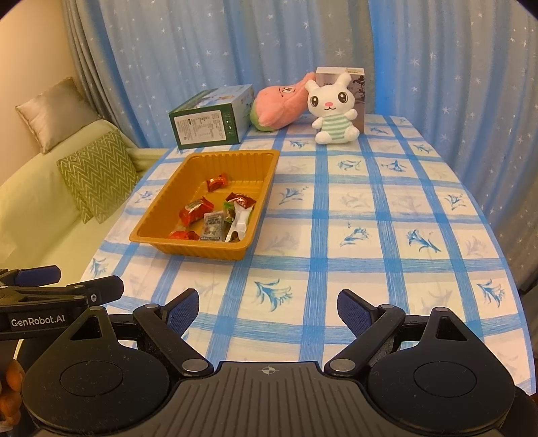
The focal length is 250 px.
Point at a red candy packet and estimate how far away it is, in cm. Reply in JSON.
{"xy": [193, 211], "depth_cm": 45.4}
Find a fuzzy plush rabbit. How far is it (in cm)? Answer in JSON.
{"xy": [329, 102], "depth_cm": 54.9}
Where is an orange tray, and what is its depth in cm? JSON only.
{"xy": [249, 169], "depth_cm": 53.1}
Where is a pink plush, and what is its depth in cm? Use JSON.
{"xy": [277, 107], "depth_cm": 64.7}
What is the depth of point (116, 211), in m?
1.142
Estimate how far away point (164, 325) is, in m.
0.075
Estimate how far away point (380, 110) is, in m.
0.775
